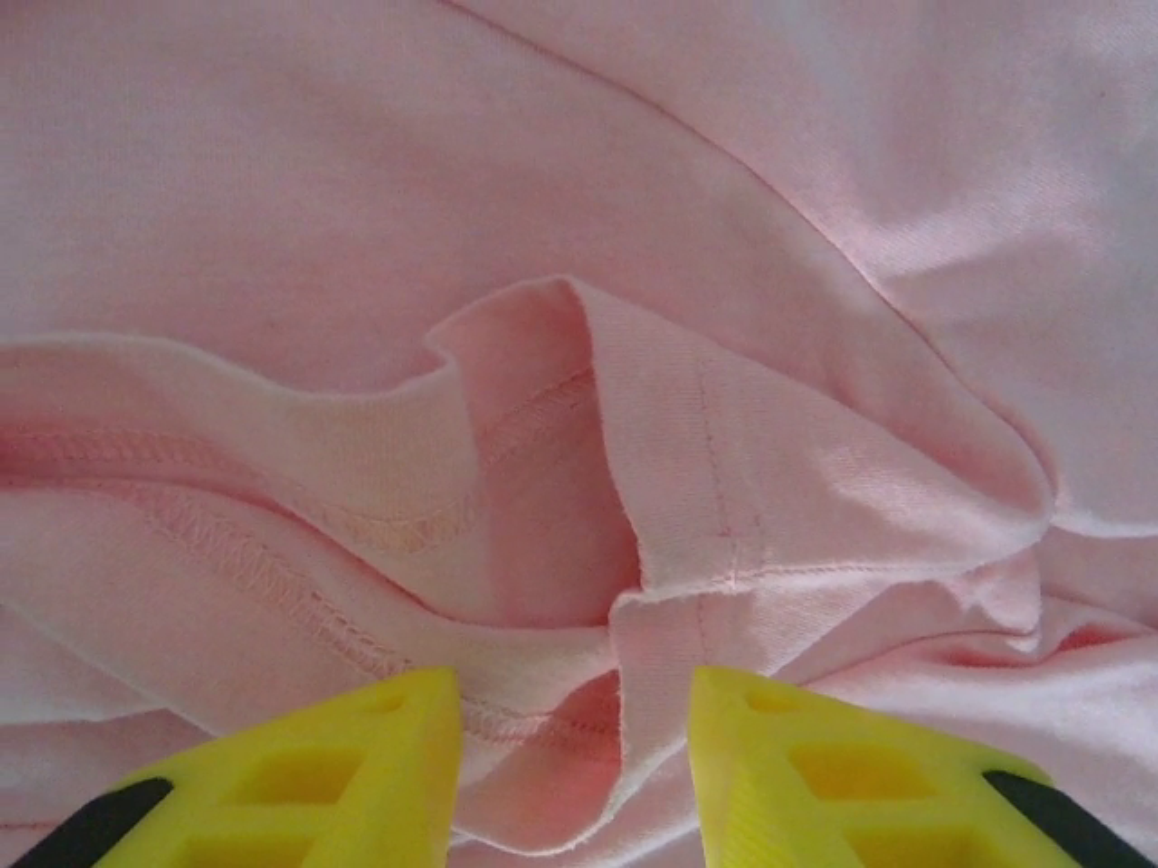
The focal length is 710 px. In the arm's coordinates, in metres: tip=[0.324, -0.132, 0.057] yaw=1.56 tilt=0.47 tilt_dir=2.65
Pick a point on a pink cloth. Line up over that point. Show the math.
Pink cloth: at (724, 272)
Going straight down, the gripper lands at: (551, 665)
Gap right in the image ~ 0.030 m
Gap up in the image ~ 0.061 m
Image right, in the arm's axes = (cos(yaw), sin(yaw)) = (cos(1.56), sin(1.56)) = (0.011, 1.000)
Image up, in the arm's axes = (-sin(yaw), cos(yaw)) = (-1.000, 0.011)
Move = gap right * image right + gap up * image up = 0.030 * (0.011, 1.000) + 0.061 * (-1.000, 0.011) = (-0.061, 0.031) m
New position = tip + move = (0.324, -0.132) + (-0.061, 0.031) = (0.263, -0.101) m
Distance to move = sqrt((-0.061)**2 + 0.031**2) = 0.068 m
Already lined up (within 0.02 m)? 0.068 >= 0.02, so no
